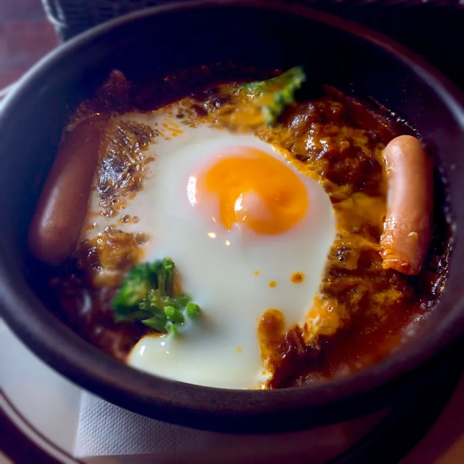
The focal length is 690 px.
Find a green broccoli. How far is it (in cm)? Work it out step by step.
Location: (153, 297)
Opposite edges: (121, 284), (195, 316)
Size in the image = sqrt((195 - 121)^2 + (316 - 284)^2) = 81 px
True size ≈ 2.5 cm
Distance from the camera = focal length * true size / size in the image = 690 * 2.5 / 81 = 21.3 cm
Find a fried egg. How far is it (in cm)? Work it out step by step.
Location: (226, 246)
Opposite edges: (218, 128), (234, 387)
Size in the image = sqrt((234 - 218)^2 + (387 - 128)^2) = 259 px
True size ≈ 8.4 cm
Distance from the camera = focal length * true size / size in the image = 690 * 8.4 / 259 = 22.4 cm
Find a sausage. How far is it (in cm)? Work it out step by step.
Location: (66, 193)
Opposite edges: (45, 261), (93, 116)
Size in the image = sqrt((93 - 45)^2 + (261 - 116)^2) = 153 px
True size ≈ 4.9 cm
Distance from the camera = focal length * true size / size in the image = 690 * 4.9 / 153 = 22.1 cm
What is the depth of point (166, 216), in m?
0.228
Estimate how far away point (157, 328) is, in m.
0.207
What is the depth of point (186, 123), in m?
0.252
